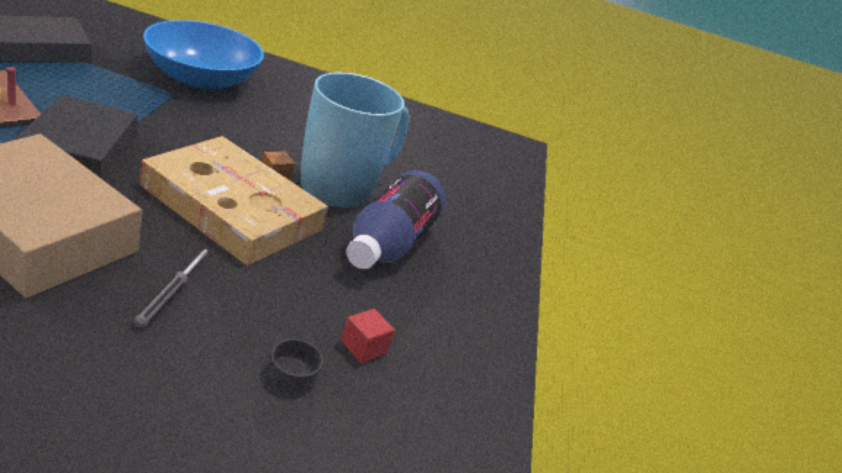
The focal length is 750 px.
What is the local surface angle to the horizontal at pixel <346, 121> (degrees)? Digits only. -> 90
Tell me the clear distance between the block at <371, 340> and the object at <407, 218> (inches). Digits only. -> 2.6
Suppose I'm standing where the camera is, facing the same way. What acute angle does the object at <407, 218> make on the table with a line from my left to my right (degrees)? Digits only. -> 67
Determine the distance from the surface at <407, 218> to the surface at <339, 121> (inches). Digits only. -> 4.9
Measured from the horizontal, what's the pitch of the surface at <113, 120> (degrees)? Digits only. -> 0
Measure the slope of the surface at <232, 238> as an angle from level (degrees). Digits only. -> 89
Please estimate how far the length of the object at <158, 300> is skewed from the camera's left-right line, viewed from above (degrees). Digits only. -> 77
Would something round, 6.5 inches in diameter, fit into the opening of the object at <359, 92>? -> no
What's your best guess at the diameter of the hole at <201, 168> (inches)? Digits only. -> 1.0
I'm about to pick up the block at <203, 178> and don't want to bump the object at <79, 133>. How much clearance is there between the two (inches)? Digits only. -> 1.4
